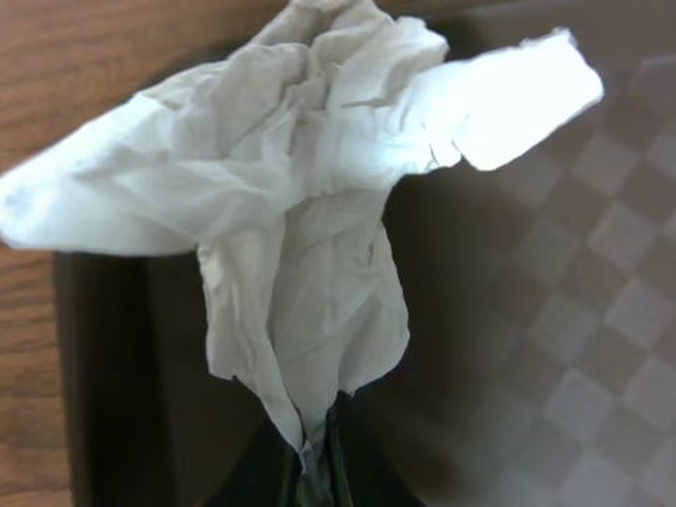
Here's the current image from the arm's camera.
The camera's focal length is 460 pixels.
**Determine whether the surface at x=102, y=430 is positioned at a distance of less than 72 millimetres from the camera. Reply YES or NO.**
NO.

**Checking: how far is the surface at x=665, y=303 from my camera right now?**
It's about 108 millimetres away.

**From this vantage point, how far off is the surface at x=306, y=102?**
95 millimetres from the camera.

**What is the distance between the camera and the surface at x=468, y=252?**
I'd estimate 109 millimetres.

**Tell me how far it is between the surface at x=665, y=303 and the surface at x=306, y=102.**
Estimated: 93 millimetres.

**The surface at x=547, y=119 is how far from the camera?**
94 millimetres from the camera.

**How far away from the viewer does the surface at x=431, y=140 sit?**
The camera is 97 millimetres from the surface at x=431, y=140.

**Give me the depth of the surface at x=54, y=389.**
Roughly 102 millimetres from the viewpoint.

